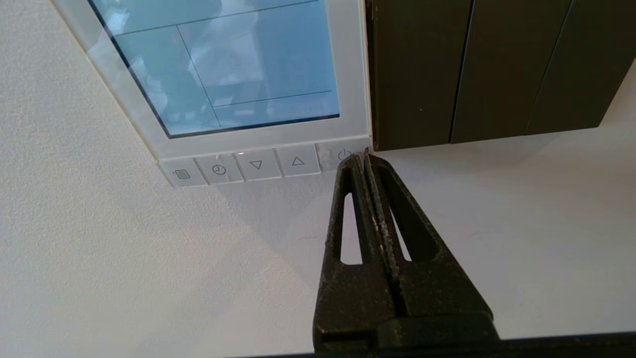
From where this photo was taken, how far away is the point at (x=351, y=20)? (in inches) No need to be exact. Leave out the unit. 3
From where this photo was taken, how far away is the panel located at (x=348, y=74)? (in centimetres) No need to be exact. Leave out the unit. 10
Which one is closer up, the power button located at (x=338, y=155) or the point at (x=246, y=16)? point at (x=246, y=16)
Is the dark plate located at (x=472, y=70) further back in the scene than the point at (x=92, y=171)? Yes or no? no
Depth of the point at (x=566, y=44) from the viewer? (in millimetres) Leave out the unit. 96
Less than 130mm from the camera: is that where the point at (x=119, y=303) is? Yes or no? no
